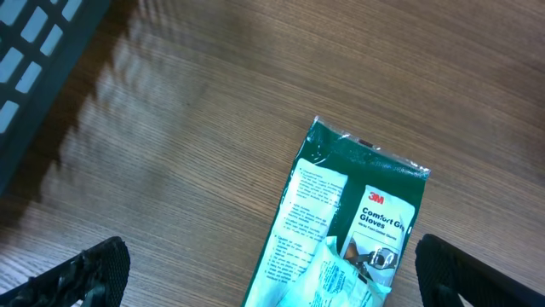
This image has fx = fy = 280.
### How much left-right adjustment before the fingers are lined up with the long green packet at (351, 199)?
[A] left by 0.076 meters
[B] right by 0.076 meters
B

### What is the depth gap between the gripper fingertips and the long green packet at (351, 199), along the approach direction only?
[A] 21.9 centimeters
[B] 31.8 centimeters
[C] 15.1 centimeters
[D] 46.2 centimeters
C

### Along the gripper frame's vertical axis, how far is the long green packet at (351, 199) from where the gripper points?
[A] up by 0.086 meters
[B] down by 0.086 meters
B

